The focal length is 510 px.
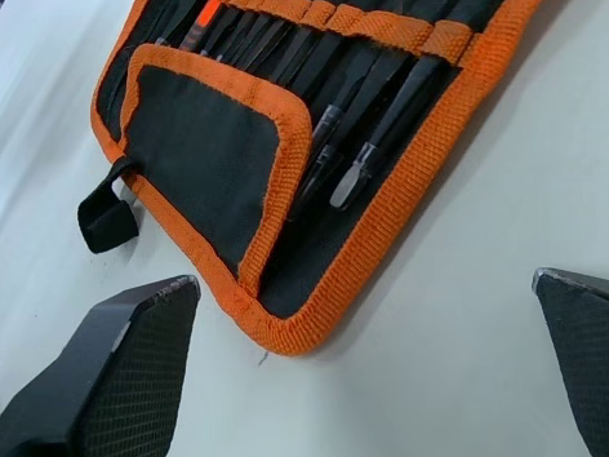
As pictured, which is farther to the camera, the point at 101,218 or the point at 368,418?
the point at 101,218

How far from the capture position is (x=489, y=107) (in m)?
0.12

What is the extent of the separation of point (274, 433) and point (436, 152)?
0.08 m

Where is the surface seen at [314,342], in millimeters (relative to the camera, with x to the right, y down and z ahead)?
(2, 28, 124)

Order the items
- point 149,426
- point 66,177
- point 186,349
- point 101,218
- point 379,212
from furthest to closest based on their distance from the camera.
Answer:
point 66,177, point 101,218, point 379,212, point 186,349, point 149,426

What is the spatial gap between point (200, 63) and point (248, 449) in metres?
0.14

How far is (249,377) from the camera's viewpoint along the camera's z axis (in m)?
0.14

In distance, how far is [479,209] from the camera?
4.65 inches

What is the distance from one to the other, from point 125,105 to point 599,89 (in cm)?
20.0

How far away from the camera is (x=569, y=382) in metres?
0.08

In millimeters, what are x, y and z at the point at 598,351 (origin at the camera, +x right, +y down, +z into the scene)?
(47, 20, 77)

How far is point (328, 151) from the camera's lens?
135 mm

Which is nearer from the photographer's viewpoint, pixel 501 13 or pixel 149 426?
pixel 149 426

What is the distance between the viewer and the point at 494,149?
0.395 feet

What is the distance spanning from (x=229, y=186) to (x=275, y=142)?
2.4 cm

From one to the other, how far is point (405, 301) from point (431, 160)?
34 millimetres

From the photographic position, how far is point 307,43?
6.48 inches

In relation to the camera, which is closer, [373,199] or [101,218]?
[373,199]

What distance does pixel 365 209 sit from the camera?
4.85 inches

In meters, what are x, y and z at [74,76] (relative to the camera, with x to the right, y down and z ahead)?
(-0.164, -0.108, 0.367)

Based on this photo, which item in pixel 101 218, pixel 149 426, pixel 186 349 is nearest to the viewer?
pixel 149 426

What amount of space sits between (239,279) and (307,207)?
0.03m

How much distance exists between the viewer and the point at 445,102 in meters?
0.12
